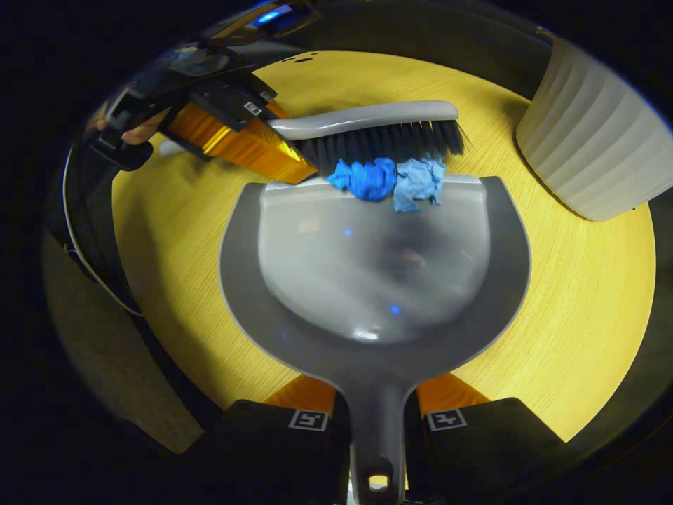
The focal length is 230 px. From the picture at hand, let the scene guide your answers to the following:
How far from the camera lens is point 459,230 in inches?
6.33

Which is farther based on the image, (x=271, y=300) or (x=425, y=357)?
(x=271, y=300)

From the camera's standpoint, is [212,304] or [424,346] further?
[212,304]

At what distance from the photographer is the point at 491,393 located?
0.420 ft

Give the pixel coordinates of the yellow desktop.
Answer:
(588, 315)

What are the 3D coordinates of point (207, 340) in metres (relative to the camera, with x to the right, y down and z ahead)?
(-0.145, 0.104, 0.197)

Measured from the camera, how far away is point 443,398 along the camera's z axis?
0.073 meters

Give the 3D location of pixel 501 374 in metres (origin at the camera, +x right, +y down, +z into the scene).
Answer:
(0.143, 0.127, 0.132)

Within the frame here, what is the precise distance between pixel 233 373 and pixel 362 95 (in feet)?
1.500

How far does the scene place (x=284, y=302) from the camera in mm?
168

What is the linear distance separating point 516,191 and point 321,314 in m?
0.250

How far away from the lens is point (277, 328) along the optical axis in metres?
0.142

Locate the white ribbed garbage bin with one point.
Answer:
(599,140)

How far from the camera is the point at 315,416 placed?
6.7cm

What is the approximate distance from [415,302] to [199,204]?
288 mm

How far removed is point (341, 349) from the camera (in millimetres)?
137

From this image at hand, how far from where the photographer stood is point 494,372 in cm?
13.5

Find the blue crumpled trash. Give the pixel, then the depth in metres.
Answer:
[388,181], 0.163 metres

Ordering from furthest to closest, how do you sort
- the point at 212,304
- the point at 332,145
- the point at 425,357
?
the point at 212,304
the point at 332,145
the point at 425,357

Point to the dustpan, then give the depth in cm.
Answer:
(371, 294), 16.1 cm

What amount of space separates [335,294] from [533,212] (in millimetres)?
232
